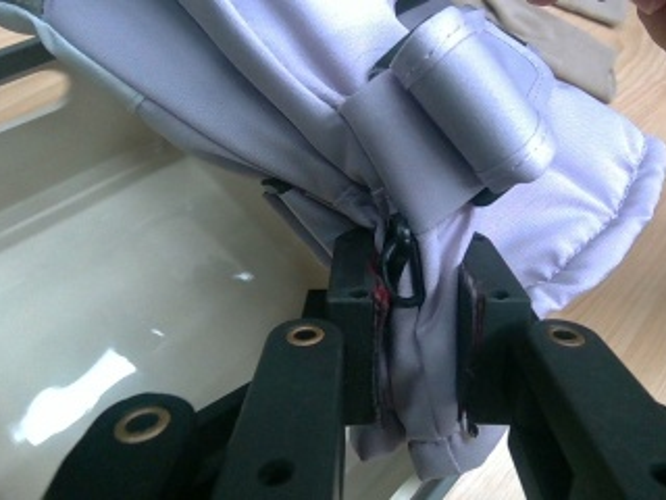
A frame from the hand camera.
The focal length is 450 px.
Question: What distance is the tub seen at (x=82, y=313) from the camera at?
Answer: 25.0 centimetres

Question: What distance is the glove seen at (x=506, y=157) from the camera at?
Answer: 7.6 centimetres

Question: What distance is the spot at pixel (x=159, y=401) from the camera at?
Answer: 6.3 centimetres

